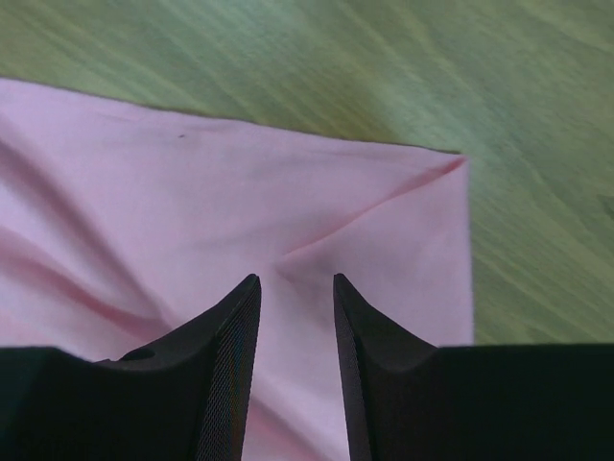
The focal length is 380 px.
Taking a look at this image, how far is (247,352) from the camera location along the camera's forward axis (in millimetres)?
115

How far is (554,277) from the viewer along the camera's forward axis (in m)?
0.16

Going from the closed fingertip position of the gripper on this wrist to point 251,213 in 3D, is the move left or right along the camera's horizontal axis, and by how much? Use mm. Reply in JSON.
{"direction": "left", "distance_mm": 19}

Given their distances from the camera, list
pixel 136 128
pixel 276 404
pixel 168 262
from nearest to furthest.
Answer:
pixel 136 128 → pixel 168 262 → pixel 276 404

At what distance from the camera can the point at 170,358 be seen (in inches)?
2.82

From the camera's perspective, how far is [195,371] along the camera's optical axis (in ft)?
0.21

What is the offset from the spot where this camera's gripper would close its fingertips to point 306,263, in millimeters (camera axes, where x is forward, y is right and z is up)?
(19, 4, 6)

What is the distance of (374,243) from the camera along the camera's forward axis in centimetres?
16.2

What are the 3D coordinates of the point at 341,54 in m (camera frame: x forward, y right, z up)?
(0.135, 0.011, 0.064)

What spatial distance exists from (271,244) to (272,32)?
8.3 cm

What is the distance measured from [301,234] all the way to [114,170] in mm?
83

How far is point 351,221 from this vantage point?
0.520 ft

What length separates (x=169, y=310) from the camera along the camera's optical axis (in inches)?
7.22

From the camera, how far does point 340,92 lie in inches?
5.52

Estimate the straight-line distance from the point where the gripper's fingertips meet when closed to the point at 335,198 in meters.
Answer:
0.04

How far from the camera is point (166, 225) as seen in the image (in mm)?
165

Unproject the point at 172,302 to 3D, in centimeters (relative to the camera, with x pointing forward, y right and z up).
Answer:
(18.1, -6.6, -3.3)

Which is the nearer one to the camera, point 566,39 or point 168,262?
point 566,39

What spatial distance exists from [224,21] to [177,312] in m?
0.13

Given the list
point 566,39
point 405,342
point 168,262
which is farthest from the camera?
point 168,262

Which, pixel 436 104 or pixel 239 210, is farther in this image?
pixel 239 210

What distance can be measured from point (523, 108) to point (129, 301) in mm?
189

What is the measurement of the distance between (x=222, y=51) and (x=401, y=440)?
13.6 cm

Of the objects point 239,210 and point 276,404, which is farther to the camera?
point 276,404

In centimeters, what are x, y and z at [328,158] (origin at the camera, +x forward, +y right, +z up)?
(14.9, 0.8, 2.9)

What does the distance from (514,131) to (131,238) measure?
0.537 feet

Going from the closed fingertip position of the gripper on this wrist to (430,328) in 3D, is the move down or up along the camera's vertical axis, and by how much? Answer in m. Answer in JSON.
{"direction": "down", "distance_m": 0.025}
